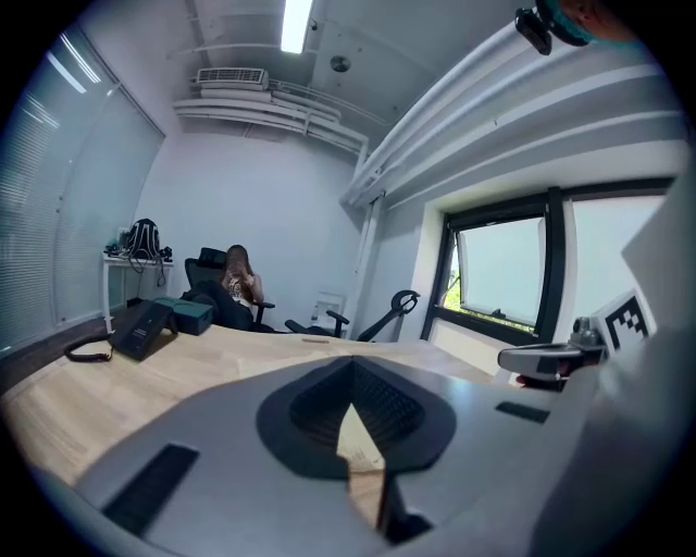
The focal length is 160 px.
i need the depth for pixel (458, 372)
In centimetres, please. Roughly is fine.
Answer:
54 centimetres from the camera.
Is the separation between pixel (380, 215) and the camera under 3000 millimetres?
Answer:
yes
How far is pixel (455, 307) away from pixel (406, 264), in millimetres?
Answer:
~642 millimetres
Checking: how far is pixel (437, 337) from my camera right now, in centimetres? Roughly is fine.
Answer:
126 centimetres from the camera.
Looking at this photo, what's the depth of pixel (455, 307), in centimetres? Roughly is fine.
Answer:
138 centimetres from the camera.
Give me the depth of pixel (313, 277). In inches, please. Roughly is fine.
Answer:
It's about 80 inches away.
